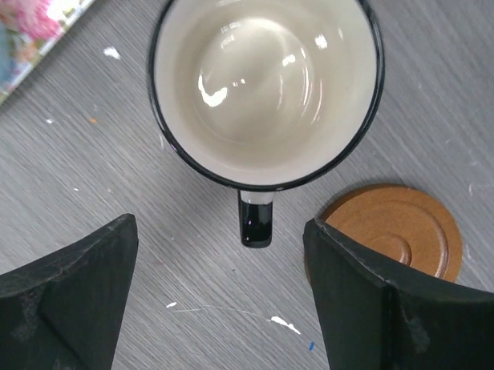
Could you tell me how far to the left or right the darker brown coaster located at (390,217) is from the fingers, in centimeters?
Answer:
right by 11.6 centimeters
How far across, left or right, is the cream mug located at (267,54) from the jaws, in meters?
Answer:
right by 0.029 meters
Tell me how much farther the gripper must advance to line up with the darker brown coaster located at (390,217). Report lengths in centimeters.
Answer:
5.2 centimeters
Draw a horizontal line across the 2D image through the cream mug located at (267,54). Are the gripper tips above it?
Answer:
no
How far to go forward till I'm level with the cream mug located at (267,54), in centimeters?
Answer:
11.6 centimeters
